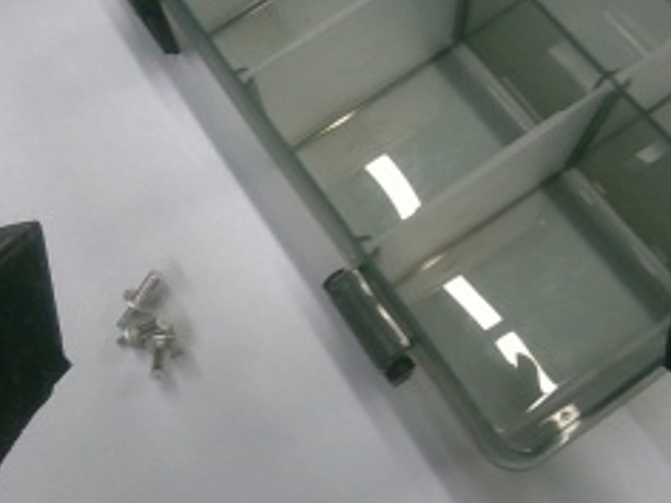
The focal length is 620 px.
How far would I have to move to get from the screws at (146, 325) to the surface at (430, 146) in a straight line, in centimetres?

Approximately 9.2cm.

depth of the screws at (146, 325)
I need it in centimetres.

Approximately 16.5cm.

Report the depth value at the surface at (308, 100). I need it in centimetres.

Approximately 15.9cm.

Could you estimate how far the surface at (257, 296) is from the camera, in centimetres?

Approximately 16.5cm.

